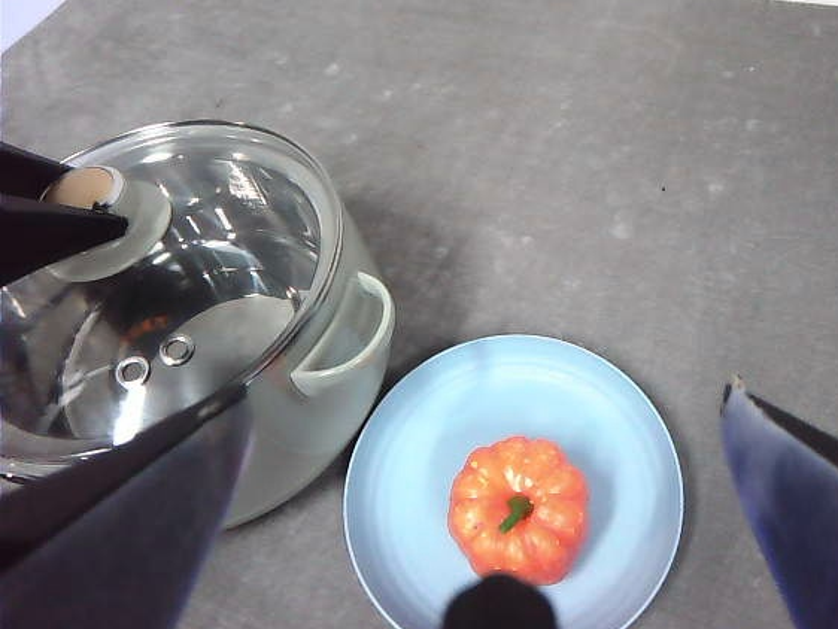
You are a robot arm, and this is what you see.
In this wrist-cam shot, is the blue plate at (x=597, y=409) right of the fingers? Yes.
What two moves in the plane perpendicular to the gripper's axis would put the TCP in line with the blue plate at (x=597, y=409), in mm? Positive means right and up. [71, -169]
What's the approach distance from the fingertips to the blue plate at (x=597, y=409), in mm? 259
